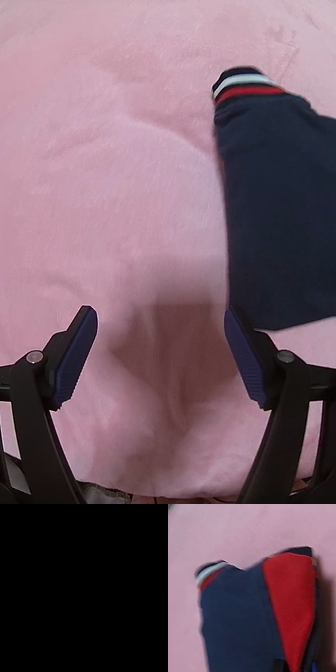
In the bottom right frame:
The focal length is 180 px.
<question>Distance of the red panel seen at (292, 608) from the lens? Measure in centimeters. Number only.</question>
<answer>13.7</answer>
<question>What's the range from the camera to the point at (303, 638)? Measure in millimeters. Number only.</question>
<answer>122</answer>
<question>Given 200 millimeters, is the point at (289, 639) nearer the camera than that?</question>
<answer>yes</answer>
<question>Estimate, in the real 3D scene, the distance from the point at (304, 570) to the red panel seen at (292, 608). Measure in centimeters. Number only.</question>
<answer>3.4</answer>
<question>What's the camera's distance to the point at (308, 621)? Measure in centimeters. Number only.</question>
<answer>12.7</answer>
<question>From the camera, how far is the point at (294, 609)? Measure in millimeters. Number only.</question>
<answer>136</answer>
